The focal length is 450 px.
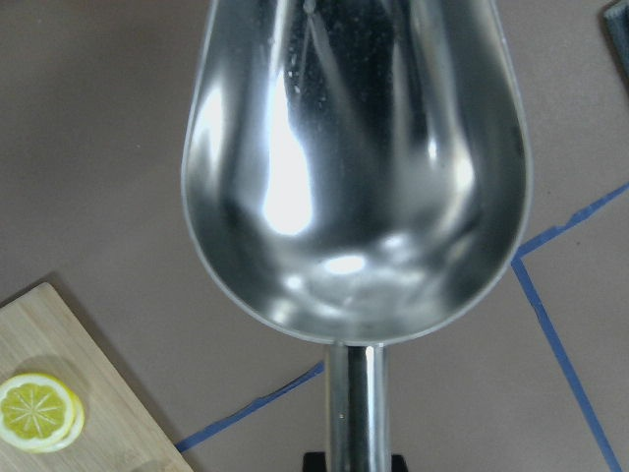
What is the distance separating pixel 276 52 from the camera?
14.8 centimetres

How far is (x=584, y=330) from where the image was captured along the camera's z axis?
1.370ft

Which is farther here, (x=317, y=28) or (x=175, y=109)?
(x=175, y=109)

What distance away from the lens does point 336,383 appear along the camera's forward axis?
0.392 ft

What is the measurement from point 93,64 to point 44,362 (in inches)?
9.05

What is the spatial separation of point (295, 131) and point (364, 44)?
3.7 cm

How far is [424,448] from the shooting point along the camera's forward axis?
0.423 metres

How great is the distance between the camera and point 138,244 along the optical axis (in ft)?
1.182

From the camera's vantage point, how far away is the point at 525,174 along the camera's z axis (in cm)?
15.5

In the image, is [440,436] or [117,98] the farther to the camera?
[440,436]

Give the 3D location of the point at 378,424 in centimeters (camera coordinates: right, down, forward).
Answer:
(1.6, 4.9, 11.6)

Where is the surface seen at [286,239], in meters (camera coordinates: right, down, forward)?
(-0.009, 0.002, 0.141)

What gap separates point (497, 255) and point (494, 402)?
1.091ft

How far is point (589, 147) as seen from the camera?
38.5 cm

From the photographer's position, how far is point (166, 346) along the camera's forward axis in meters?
0.378

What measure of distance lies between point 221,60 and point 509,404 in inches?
16.01

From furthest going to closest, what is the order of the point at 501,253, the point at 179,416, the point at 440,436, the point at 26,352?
the point at 440,436, the point at 179,416, the point at 26,352, the point at 501,253

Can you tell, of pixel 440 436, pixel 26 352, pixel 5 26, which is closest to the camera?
pixel 5 26

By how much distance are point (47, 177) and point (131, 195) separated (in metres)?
0.062

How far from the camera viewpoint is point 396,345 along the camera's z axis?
0.401 meters

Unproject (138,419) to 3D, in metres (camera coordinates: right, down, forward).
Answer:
(-0.145, 0.150, 0.369)

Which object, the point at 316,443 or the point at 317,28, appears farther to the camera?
the point at 316,443

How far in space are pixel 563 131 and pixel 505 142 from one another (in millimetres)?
273
